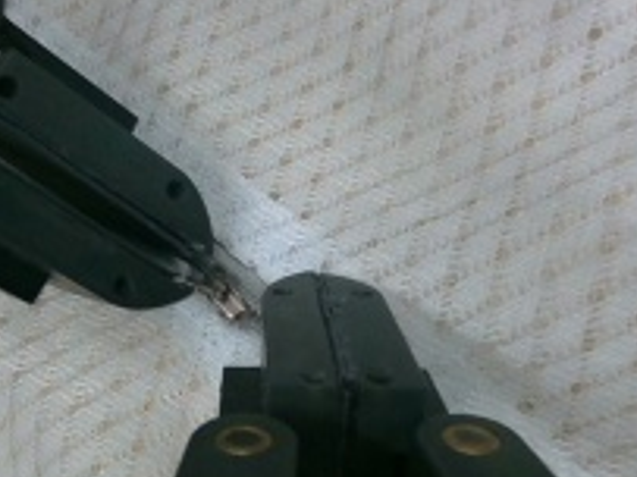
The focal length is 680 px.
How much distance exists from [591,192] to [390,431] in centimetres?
5.9

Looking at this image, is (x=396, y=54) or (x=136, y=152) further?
(x=396, y=54)

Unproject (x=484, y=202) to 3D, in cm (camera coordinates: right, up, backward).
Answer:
(2.6, 0.5, -11.1)

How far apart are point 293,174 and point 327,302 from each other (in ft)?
0.121

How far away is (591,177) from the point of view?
0.356ft

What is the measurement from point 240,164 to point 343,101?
21mm

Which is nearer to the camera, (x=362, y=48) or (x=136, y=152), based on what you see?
(x=136, y=152)

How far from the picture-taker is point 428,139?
114 mm

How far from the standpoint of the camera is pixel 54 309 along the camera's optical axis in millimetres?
120

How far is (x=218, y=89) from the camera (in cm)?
12.3

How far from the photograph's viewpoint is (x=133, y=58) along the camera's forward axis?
5.02 inches

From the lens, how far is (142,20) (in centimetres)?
12.9

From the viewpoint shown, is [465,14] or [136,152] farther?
[465,14]

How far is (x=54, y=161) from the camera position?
0.089 metres

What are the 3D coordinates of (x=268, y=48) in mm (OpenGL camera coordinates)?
(-9, 33, -123)

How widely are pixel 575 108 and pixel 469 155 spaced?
1.7cm

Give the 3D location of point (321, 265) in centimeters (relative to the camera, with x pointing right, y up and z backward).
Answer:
(0.0, -0.5, -11.4)

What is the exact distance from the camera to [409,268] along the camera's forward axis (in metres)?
0.111

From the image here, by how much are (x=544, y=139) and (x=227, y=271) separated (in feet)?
0.180

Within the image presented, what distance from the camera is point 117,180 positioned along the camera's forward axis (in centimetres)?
9.4
